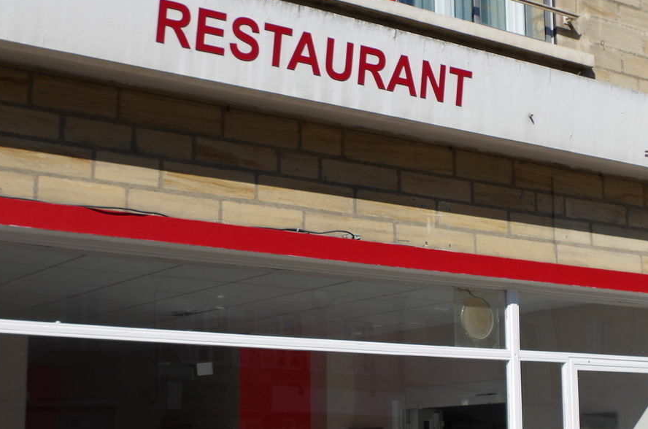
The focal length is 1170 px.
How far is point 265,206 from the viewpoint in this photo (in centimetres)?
591

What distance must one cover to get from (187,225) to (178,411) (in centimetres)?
88

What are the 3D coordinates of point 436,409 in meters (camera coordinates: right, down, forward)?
(0.63, 1.09, 6.46)

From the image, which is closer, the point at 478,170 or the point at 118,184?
the point at 118,184

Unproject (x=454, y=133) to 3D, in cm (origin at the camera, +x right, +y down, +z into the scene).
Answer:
(72, -45, 644)

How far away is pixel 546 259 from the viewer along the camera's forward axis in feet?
23.0

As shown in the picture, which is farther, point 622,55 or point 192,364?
point 622,55

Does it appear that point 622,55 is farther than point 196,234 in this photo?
Yes

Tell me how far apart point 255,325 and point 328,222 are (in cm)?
68

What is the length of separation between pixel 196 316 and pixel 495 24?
2.94 metres

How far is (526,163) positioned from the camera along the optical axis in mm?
7039

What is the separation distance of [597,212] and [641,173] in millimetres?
396

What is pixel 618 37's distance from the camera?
301 inches

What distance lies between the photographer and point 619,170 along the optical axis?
7.33 metres

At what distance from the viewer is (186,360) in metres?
5.60

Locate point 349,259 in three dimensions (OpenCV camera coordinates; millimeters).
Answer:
(133, 235, 6098)

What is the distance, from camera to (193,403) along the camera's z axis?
5.57 m

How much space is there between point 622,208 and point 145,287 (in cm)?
339

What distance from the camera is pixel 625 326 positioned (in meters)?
7.56

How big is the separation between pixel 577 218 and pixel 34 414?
364 cm

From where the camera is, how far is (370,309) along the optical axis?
637 cm
